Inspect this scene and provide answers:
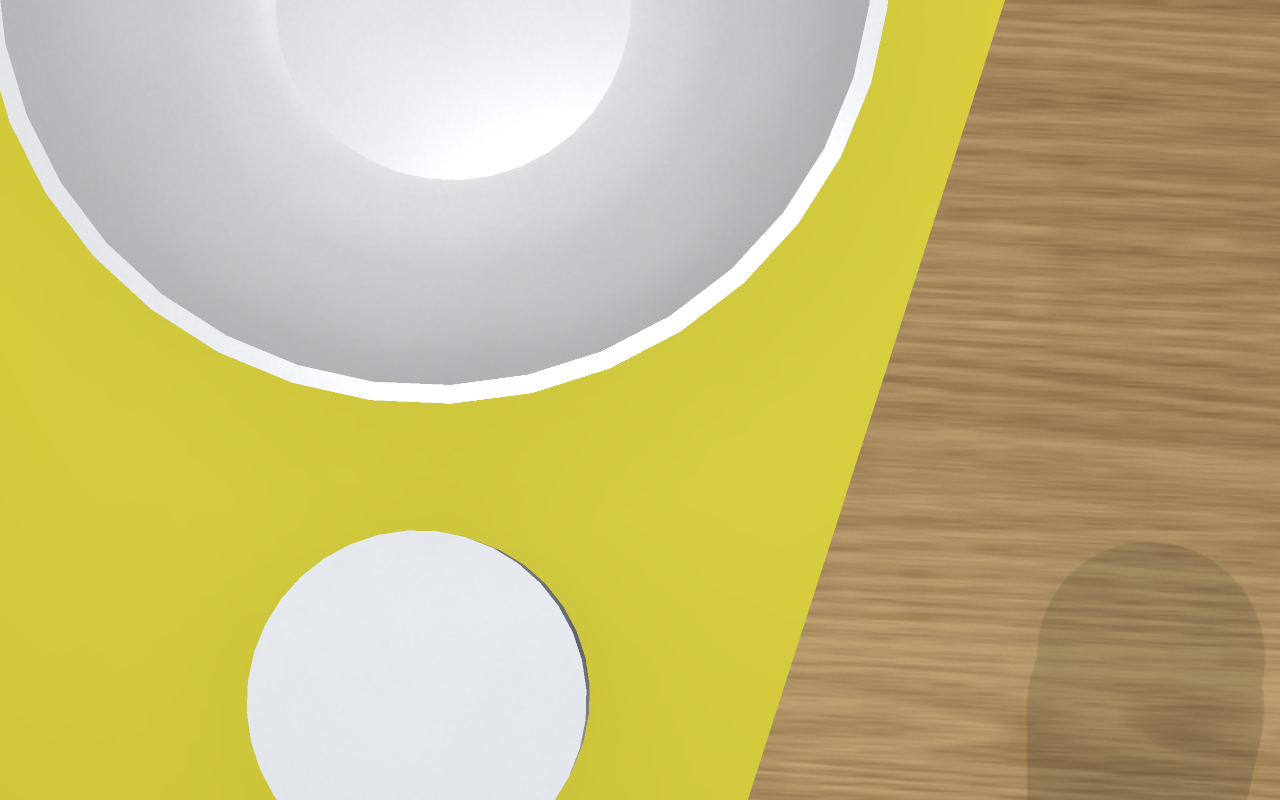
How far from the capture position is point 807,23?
42.1 cm

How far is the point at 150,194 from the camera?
42.0cm

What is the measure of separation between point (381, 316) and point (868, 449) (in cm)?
54.0

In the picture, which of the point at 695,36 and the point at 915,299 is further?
the point at 915,299

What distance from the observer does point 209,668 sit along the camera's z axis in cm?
43.9

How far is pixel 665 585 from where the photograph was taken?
0.439 meters

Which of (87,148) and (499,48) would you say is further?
(499,48)

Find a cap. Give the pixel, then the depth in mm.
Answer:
(418,677), 418 mm

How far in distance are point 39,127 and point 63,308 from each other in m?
0.048

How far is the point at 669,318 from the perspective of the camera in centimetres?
40.1

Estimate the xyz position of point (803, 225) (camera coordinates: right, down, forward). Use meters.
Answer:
(0.029, -0.031, 0.444)

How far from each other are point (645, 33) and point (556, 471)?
0.261 feet

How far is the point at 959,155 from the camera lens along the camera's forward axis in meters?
0.953

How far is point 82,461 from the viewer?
0.442 m

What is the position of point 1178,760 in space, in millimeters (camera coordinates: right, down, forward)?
(203, 136, 934)

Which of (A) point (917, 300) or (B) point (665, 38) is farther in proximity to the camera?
(A) point (917, 300)

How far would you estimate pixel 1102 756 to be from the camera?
93.4 centimetres

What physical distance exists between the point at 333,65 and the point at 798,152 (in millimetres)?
89
